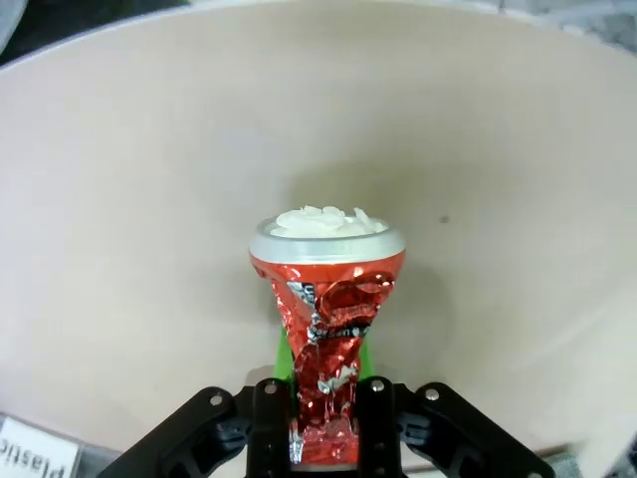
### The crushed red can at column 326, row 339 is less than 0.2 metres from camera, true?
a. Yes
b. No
a

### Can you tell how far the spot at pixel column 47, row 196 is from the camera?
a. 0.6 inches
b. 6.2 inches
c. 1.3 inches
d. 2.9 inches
b

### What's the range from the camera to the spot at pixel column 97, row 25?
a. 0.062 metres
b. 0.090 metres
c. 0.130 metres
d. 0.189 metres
c

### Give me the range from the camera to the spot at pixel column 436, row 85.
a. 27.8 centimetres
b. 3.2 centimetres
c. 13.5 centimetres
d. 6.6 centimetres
c

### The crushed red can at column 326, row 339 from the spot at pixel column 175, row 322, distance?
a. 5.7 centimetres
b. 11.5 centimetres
b

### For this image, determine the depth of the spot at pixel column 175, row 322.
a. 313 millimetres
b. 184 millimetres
b

